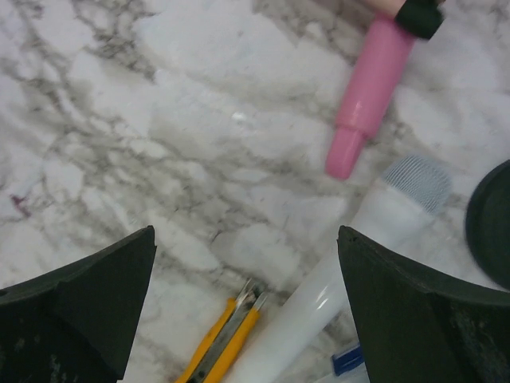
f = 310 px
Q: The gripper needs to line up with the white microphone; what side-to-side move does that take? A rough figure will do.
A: 10 cm right
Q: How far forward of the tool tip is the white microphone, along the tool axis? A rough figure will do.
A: 4 cm
